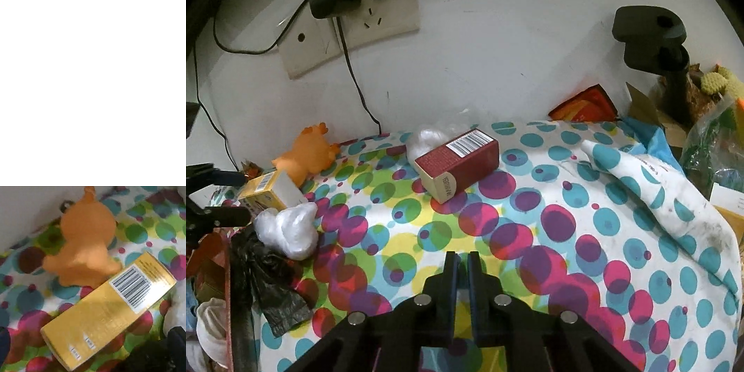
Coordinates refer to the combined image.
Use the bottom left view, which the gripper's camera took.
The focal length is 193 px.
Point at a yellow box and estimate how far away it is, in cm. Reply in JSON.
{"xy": [108, 307], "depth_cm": 10.9}
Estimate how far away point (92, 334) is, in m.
0.10
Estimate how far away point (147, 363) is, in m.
0.11
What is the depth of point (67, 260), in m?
0.13
